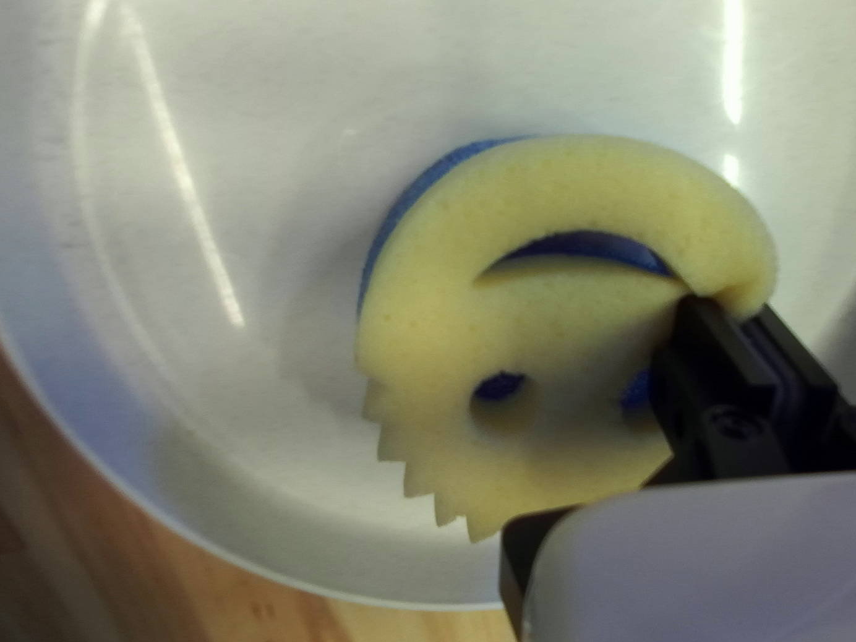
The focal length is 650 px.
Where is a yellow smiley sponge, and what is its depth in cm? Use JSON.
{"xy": [554, 308], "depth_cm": 14.4}
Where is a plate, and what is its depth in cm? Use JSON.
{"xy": [271, 494], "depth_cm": 19.4}
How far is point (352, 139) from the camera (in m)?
0.157
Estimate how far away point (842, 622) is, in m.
0.062
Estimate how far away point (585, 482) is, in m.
0.166
